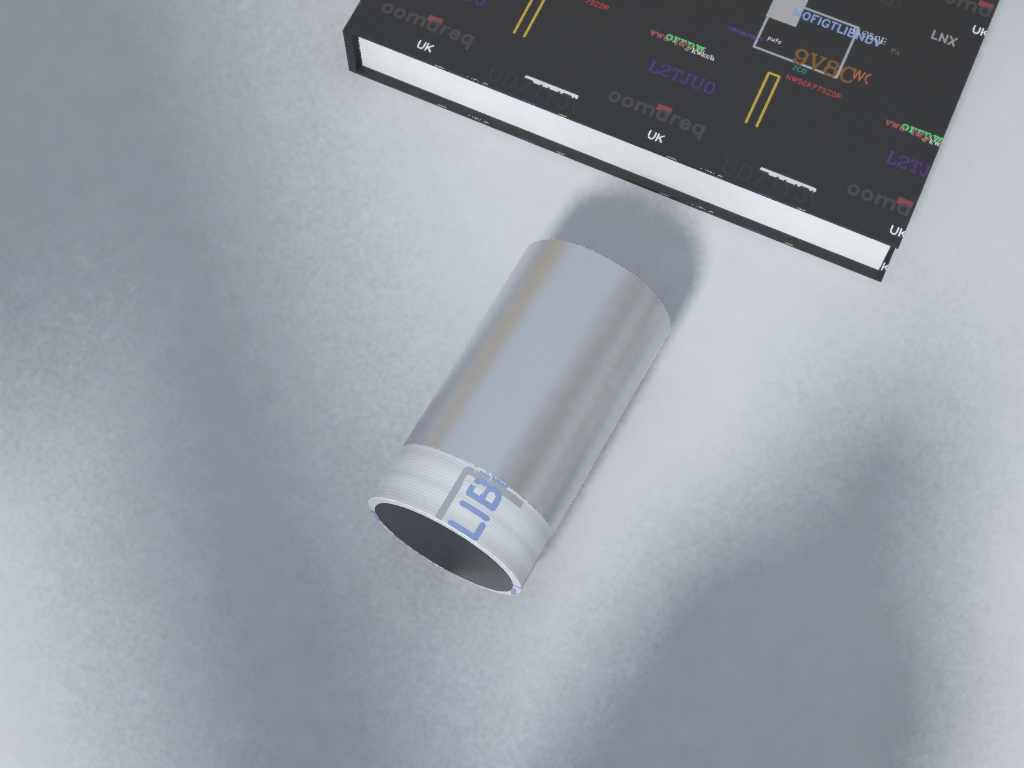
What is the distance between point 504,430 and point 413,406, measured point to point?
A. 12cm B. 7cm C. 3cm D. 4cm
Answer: D.
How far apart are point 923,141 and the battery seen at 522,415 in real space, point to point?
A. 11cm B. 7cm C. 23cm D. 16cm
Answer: A.
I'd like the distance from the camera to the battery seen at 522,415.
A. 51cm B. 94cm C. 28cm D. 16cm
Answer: C.
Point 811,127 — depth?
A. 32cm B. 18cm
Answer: A.
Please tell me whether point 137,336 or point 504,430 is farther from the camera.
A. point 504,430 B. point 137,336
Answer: B.
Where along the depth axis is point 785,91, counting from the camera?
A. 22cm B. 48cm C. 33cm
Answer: C.
